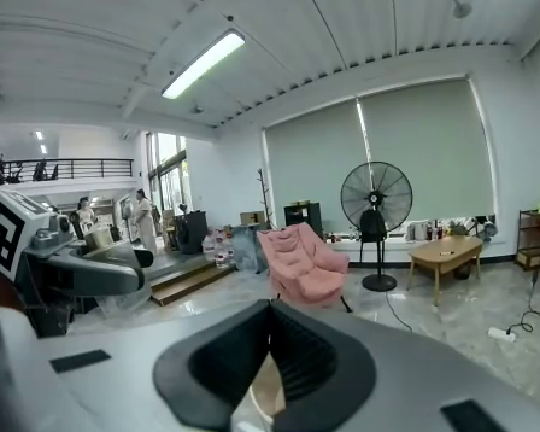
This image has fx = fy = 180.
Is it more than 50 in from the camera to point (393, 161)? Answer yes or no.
yes
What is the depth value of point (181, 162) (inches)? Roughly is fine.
209 in
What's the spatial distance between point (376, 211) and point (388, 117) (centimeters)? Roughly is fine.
157 cm
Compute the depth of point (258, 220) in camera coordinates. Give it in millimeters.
3438 mm
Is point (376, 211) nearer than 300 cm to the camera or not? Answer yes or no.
yes
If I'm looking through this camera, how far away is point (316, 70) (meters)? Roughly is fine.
2.22 m
